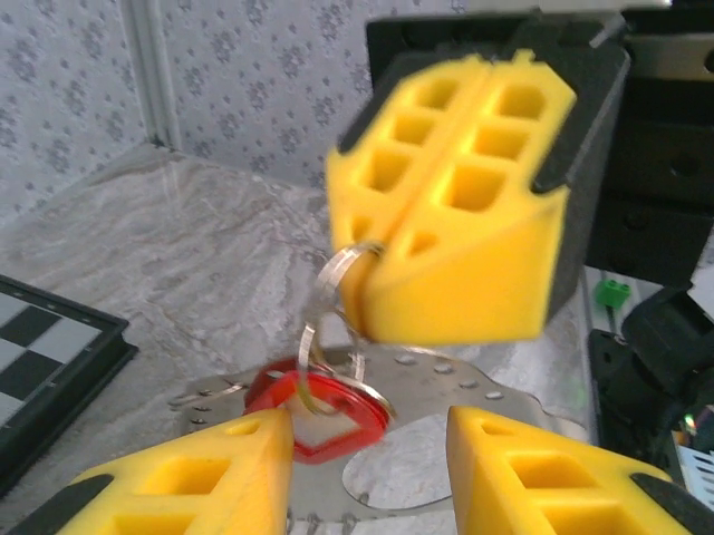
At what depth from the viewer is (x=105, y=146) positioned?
2.302ft

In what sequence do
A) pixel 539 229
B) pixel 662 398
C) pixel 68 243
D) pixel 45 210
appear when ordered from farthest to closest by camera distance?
pixel 45 210 > pixel 68 243 > pixel 662 398 > pixel 539 229

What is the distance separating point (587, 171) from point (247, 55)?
71.2 cm

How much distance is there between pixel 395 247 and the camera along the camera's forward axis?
0.077m

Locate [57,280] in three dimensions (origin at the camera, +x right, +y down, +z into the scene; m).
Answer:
(-0.347, 0.014, 0.492)

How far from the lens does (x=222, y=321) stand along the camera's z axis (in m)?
0.477

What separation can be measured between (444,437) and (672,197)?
344 mm

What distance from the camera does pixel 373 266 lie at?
0.255 ft

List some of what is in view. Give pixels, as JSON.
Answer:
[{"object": "key", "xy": [324, 410]}, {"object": "keyring", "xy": [330, 292]}]

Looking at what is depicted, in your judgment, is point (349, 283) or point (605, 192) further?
point (605, 192)

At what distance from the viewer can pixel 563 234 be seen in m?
0.078

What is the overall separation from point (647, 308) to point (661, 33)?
34.8cm

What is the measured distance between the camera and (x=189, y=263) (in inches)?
21.20

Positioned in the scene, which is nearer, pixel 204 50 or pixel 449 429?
pixel 449 429

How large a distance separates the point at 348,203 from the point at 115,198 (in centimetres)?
64.3

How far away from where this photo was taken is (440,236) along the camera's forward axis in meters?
0.075

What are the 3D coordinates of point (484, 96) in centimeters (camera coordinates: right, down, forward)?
(2.6, -3.6, 9.1)

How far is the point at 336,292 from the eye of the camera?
0.266 feet
